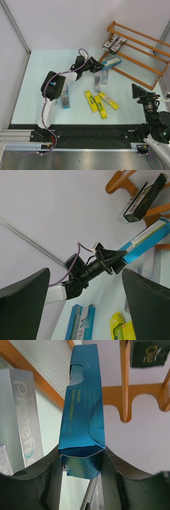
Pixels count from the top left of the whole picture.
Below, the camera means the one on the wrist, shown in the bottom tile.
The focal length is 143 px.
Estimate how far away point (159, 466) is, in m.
0.692
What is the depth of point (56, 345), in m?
0.304
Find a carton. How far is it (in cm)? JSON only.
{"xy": [82, 413], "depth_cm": 13.4}
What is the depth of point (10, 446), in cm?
17.0
